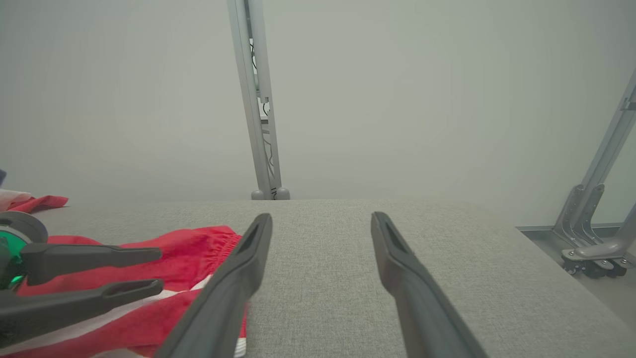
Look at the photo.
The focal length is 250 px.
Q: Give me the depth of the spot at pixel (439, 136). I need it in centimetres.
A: Approximately 66.2 centimetres.
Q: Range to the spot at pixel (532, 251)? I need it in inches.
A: Approximately 11.5 inches.
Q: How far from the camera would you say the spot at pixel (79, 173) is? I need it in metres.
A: Approximately 0.711 metres.
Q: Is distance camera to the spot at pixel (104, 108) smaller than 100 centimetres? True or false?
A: True.
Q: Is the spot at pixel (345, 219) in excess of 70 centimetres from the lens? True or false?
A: False.
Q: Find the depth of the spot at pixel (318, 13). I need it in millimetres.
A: Approximately 557 millimetres.
